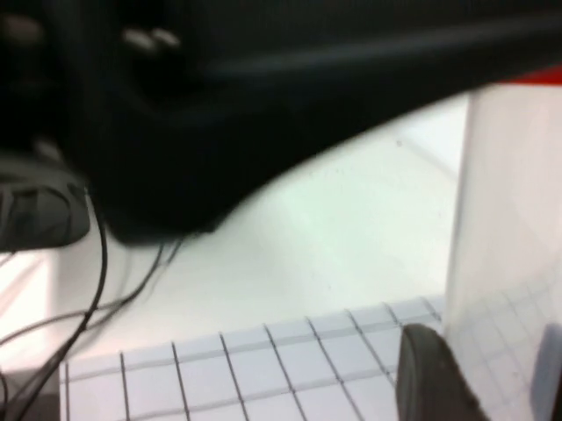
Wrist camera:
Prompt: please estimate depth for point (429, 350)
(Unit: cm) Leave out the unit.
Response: 9.8

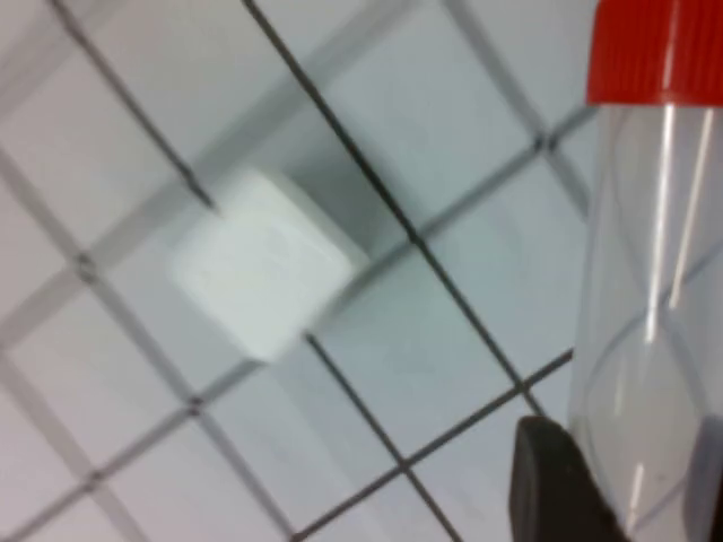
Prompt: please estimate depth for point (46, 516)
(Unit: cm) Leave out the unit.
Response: 22.0

